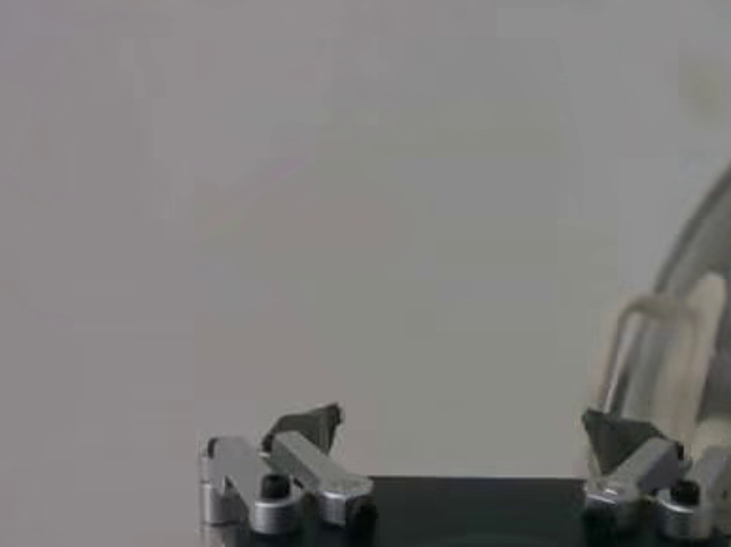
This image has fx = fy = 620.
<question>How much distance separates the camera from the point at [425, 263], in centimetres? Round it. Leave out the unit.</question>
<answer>63</answer>
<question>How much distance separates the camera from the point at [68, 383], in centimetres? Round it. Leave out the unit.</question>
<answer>62</answer>
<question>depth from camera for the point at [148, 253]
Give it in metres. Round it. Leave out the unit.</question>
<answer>0.64</answer>
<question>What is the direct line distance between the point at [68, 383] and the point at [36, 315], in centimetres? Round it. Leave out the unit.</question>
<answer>7</answer>
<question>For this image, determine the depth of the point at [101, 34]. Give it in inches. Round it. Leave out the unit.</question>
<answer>26</answer>
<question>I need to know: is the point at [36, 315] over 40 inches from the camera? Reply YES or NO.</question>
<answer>NO.</answer>
